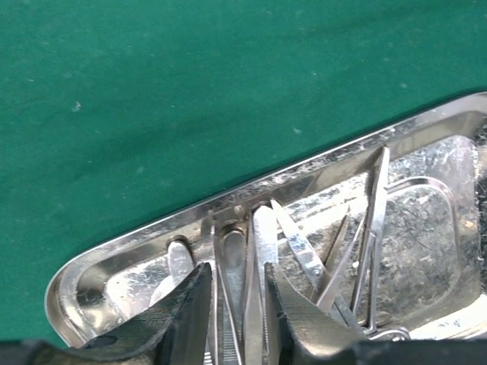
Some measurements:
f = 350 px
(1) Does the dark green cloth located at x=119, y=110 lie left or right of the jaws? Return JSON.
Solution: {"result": "left"}
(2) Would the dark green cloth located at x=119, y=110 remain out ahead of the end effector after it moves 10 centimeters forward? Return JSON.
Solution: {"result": false}
